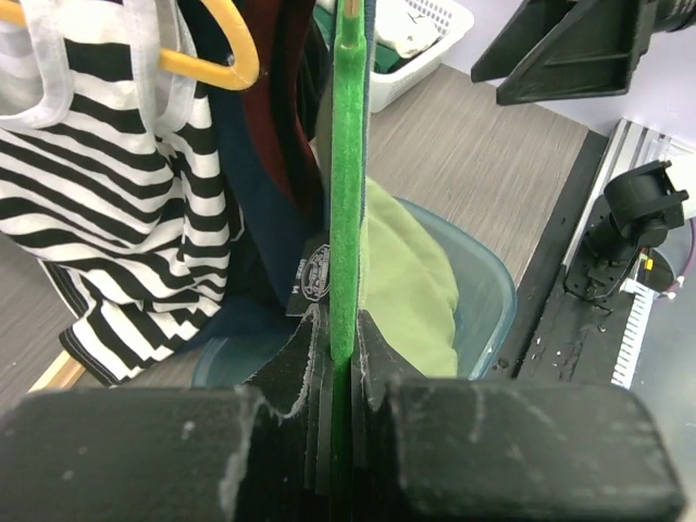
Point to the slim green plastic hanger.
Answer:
(348, 163)

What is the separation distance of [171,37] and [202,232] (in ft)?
0.52

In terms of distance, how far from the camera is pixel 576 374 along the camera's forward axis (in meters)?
0.53

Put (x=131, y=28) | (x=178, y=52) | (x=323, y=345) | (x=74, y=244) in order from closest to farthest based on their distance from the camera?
(x=323, y=345), (x=131, y=28), (x=178, y=52), (x=74, y=244)

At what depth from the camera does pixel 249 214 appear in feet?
1.04

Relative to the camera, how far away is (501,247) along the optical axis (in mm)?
624

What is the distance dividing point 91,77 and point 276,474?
23.9 centimetres

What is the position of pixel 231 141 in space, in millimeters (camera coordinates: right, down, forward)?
(-77, -79, 276)

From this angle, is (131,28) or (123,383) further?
(123,383)

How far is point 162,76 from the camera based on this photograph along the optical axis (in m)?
0.23

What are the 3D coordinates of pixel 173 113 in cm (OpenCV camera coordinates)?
(-10.5, -9.0, 25.5)

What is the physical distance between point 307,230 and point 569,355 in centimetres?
39.7

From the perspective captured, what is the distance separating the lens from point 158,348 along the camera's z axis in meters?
0.47

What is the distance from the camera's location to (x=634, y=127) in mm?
765

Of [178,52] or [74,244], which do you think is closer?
[178,52]

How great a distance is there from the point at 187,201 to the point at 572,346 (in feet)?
1.63

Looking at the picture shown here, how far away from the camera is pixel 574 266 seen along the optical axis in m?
0.60

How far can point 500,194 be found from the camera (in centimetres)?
67.4
